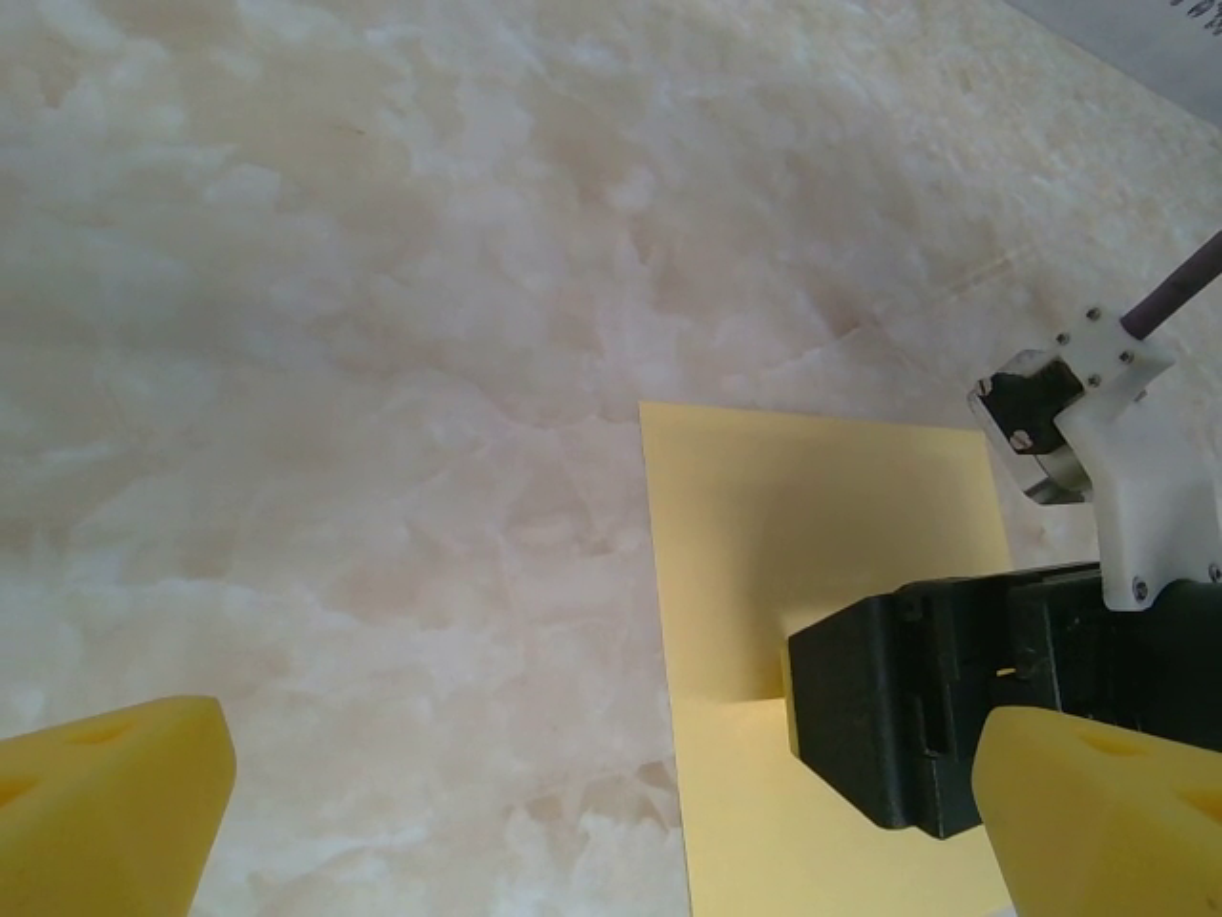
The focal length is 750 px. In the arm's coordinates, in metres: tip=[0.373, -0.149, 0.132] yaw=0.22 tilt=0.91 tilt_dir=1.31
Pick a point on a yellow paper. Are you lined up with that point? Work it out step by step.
Yellow paper: at (791, 516)
Spot straight below the gripper: (368, 723)
Offset right in the image ≈ 0.146 m
Offset up in the image ≈ 0.073 m
Image right, in the arm's axes = (cos(yaw), sin(yaw)) = (cos(0.22), sin(0.22)) = (0.976, 0.218)
Image up, in the arm's axes = (-sin(yaw), cos(yaw)) = (-0.218, 0.976)
Move = offset right * image right + offset up * image up = 0.146 * (0.976, 0.218) + 0.073 * (-0.218, 0.976) = (0.127, 0.103) m
Goal = tip + move = (0.373, -0.149) + (0.127, 0.103) = (0.500, -0.046) m
Distance to move = sqrt(0.127^2 + 0.103^2) = 0.164 m
Lined up (within 0.02 m)? 0.164 >= 0.02, so no
